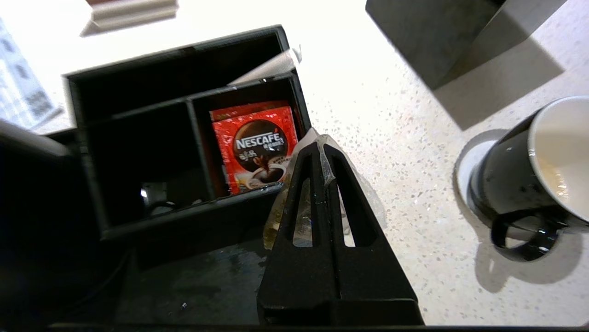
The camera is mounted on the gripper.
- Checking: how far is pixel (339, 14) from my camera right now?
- Estimated at 348 mm.
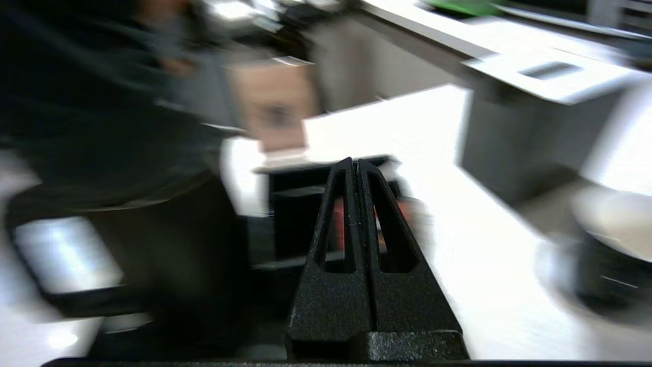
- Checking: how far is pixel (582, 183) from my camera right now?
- Estimated at 427 mm.
